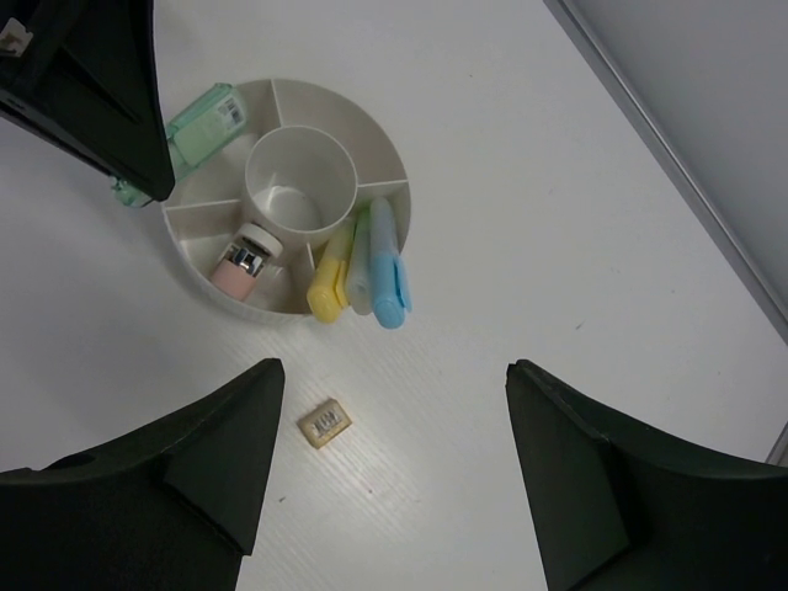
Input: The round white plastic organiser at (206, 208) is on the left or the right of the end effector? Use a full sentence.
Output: With the gripper as reference, the round white plastic organiser at (206, 208) sits to the left.
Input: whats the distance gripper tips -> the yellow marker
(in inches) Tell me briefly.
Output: Distance from the fingertips to the yellow marker: 4.5 inches.
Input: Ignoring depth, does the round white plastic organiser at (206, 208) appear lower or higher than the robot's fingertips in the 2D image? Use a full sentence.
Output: The round white plastic organiser at (206, 208) is higher in the 2D image.
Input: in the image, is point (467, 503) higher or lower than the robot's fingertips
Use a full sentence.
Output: In the image, point (467, 503) appears lower than the robot's fingertips.
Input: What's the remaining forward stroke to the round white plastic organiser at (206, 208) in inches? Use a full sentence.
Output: Depth-wise, along the approach, the round white plastic organiser at (206, 208) lies in front of the fingers by 5.3 inches.
